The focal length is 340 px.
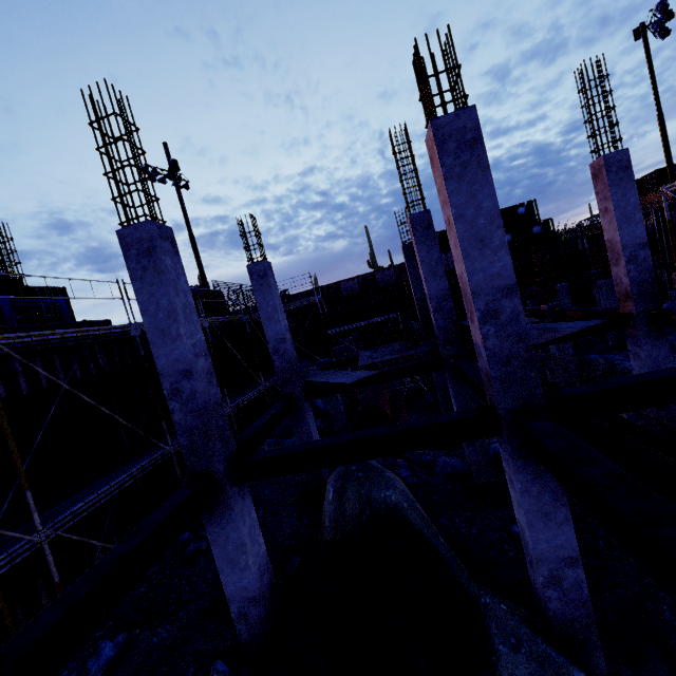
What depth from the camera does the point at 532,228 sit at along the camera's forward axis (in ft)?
111

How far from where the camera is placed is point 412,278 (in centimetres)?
1445

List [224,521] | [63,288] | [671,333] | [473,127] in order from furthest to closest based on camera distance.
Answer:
1. [63,288]
2. [671,333]
3. [224,521]
4. [473,127]

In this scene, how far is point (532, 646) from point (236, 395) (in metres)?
15.1

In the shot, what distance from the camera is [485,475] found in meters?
9.88

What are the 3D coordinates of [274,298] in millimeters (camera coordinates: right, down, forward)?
(-1944, -1205, 10281)

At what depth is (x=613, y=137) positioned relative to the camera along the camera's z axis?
8.62m

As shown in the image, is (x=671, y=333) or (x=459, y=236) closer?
(x=459, y=236)

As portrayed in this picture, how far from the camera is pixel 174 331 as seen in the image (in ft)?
17.7

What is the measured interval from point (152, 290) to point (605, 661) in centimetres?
946

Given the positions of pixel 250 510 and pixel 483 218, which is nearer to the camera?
pixel 483 218

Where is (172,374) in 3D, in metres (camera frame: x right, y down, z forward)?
(-2.69, 0.59, 5.50)

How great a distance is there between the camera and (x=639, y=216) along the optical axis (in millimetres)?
8641

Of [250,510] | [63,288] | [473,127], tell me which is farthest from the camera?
[63,288]

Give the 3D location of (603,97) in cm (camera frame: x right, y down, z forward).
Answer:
(692, -626, 880)

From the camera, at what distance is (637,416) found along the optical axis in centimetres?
1042

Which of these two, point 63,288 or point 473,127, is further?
point 63,288

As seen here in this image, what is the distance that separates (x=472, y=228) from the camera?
4605 millimetres

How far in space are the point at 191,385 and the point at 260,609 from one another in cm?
398

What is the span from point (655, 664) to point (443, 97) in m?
9.45

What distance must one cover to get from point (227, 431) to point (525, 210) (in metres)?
40.0

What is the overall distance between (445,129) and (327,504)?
319 inches

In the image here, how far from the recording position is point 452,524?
9023 millimetres
